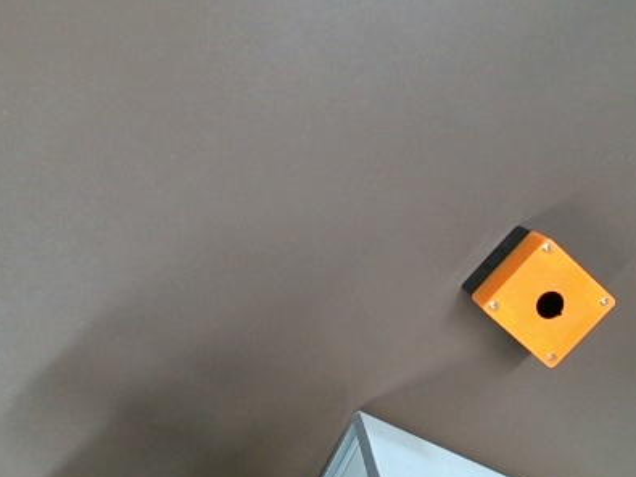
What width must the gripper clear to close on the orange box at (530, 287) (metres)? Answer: Close to 0.095 metres.
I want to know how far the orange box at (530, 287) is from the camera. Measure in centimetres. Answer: I'd estimate 46.3 centimetres.
